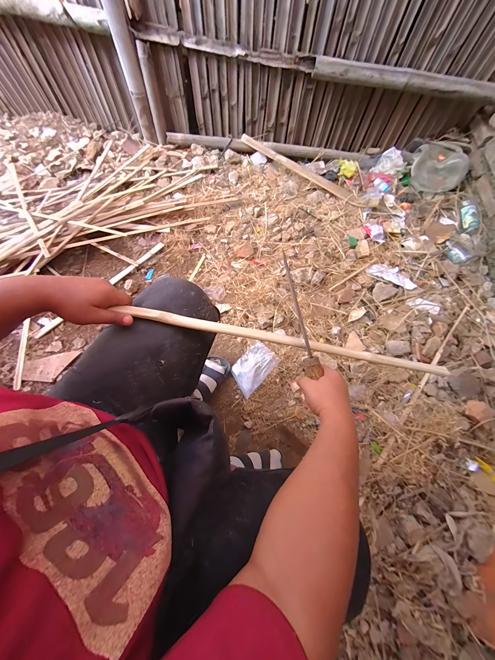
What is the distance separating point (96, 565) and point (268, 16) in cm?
146.9

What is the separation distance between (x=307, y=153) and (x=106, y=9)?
0.909 m

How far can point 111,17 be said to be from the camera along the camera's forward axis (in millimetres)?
843

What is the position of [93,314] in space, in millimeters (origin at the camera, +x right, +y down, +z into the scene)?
(-247, -25, 378)

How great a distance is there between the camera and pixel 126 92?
1.011m

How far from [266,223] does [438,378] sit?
0.872 meters

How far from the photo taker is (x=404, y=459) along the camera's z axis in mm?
656

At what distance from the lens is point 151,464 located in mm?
323

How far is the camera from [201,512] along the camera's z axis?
0.337 meters

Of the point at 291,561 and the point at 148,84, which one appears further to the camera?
the point at 148,84

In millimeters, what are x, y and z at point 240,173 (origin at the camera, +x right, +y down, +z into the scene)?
(-36, -762, 1140)

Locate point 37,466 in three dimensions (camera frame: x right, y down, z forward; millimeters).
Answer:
(-199, 129, 223)

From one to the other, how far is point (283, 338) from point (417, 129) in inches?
54.25

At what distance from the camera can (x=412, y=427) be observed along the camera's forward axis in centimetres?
69.1

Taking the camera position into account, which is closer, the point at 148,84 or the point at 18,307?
the point at 18,307

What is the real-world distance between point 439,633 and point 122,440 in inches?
33.84

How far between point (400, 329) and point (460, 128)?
1.099m

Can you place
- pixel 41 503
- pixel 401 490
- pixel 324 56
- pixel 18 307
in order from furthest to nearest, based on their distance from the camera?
pixel 324 56
pixel 401 490
pixel 18 307
pixel 41 503

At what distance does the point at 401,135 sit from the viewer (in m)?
1.131

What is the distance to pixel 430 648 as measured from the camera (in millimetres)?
537

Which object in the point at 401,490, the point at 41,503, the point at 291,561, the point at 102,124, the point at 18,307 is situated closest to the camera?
the point at 41,503

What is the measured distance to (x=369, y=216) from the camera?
1.047 meters

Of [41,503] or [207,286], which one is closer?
[41,503]
